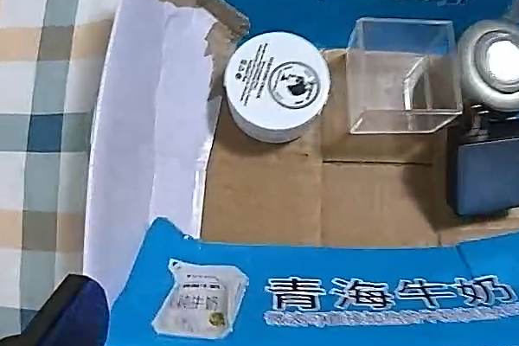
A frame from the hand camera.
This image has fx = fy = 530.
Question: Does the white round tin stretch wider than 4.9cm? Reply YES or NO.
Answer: YES.

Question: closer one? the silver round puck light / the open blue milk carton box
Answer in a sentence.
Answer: Of the silver round puck light and the open blue milk carton box, the camera is closer to the open blue milk carton box.

